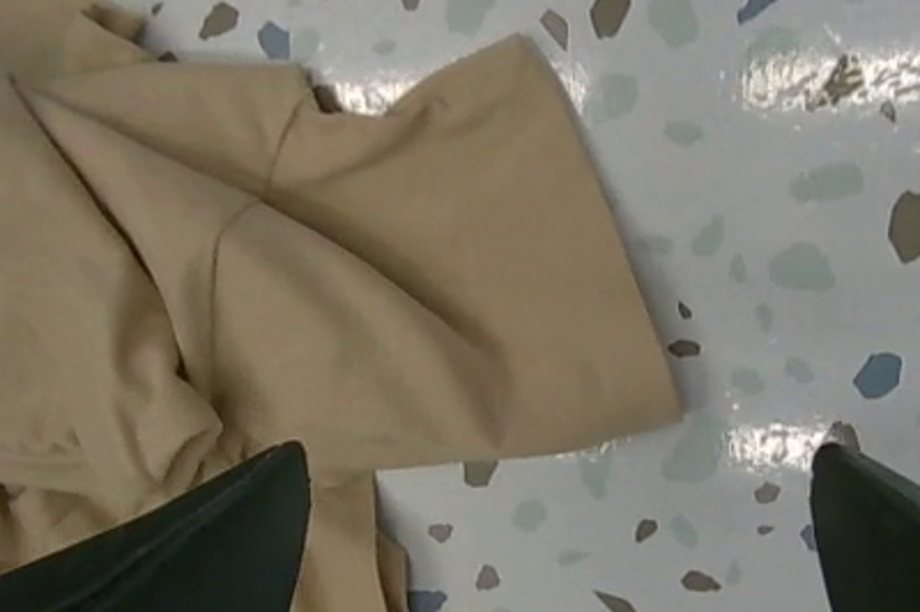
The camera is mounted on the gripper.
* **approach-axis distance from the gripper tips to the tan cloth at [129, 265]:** 136 millimetres
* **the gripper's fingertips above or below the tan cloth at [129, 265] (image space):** below
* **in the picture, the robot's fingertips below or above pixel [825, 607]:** above
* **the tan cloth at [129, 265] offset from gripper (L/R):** left 147 millimetres
